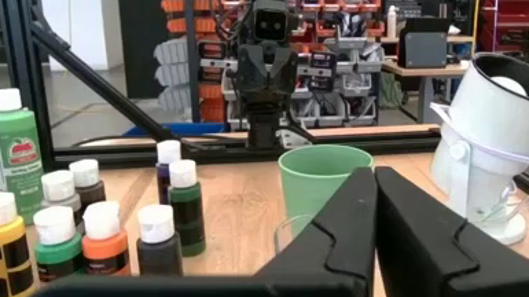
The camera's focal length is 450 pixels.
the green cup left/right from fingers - 1.1 cm left
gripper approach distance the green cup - 29.2 cm
